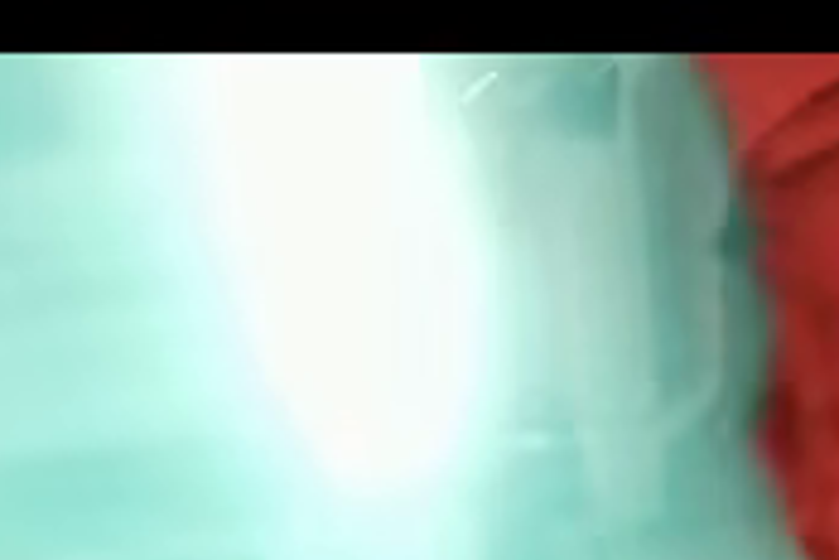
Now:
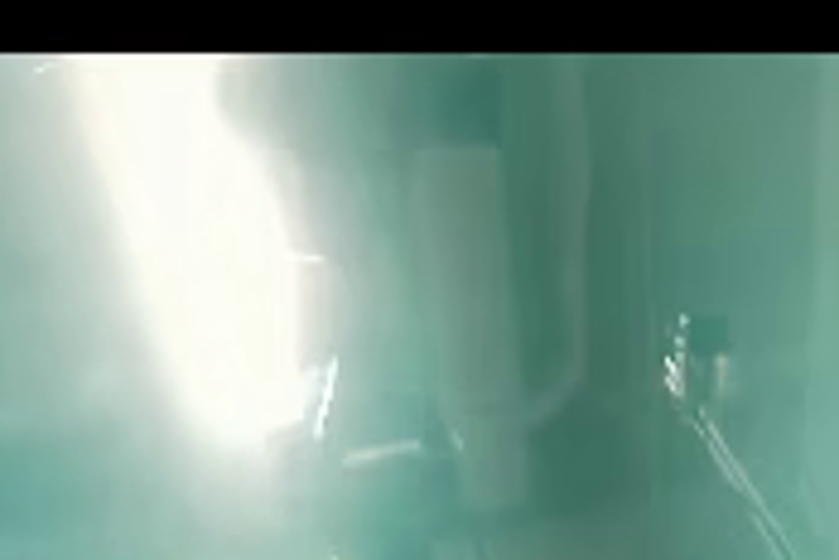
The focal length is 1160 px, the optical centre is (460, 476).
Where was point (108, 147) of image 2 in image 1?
[226, 165]
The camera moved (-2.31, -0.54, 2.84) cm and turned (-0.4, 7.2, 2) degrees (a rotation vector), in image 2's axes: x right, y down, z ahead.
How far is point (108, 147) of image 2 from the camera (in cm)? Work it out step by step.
Same point in image 1: (226, 165)
Lens distortion: small
Without the rotation = (226, 165) rotated by (0.4, -7.2, -2) degrees = (57, 157)
Disparity in x = 57 - 108 = -51 px
Pixels from centre = 57 - 460 = -403 px
Depth = (focal length × move right - pixels from centre × move ahead) / disparity = (1160 × (-2.31) - (-403) × 2.84) / (-51) = (-2679.6 - (-1144.52)) / (-51) = -1535.08 / (-51) = 30.1 cm
